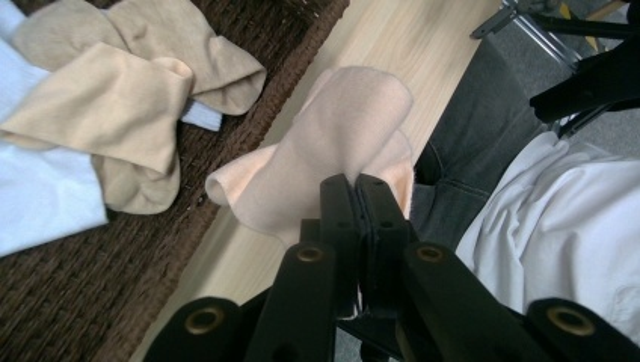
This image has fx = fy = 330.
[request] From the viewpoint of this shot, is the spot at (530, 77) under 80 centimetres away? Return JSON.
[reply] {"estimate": false}
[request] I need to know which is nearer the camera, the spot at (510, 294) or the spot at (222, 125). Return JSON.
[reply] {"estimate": "spot at (222, 125)"}
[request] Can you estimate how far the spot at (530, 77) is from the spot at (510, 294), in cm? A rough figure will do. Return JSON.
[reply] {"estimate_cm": 115}
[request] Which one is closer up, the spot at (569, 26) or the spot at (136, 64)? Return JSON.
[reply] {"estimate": "spot at (136, 64)"}
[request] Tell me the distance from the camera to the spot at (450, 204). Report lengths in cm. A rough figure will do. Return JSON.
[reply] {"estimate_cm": 46}
